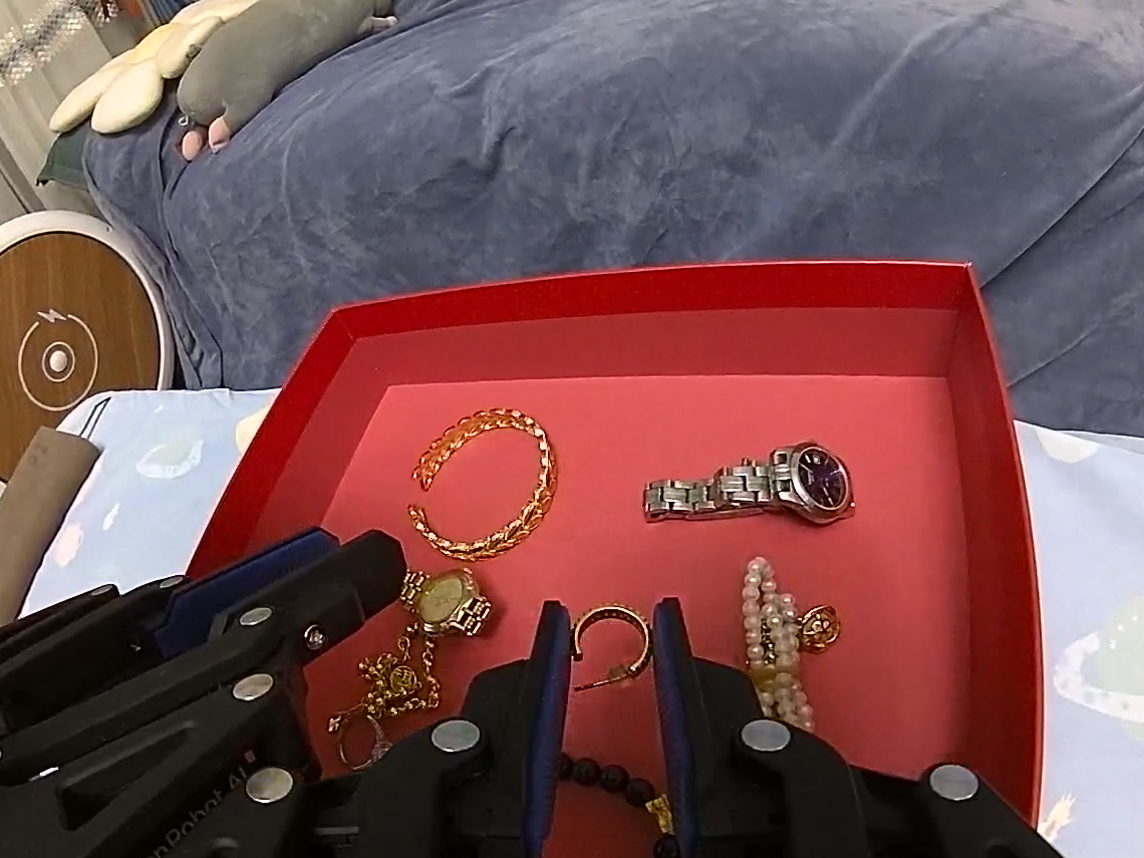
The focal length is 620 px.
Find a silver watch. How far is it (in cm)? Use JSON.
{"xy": [806, 478], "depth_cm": 16.8}
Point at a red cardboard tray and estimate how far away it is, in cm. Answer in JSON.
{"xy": [649, 373], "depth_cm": 22.6}
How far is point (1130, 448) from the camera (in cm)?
15.4
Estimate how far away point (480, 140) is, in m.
0.594
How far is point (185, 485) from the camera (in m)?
0.277
